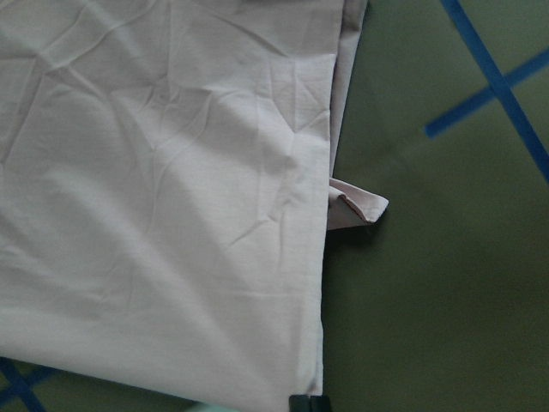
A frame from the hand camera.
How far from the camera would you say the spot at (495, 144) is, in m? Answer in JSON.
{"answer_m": 0.268}
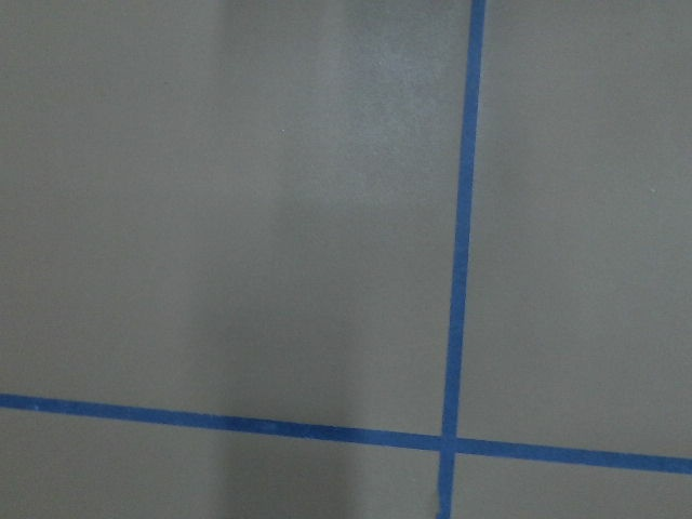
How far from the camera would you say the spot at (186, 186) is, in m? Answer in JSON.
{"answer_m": 0.360}
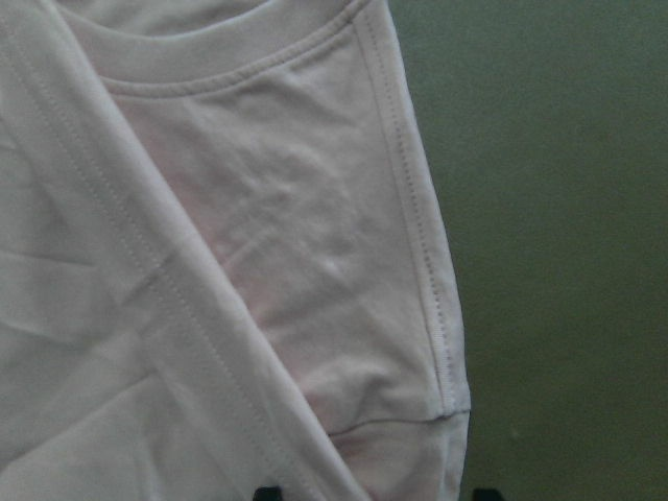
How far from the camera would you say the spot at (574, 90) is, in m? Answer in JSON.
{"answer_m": 0.151}
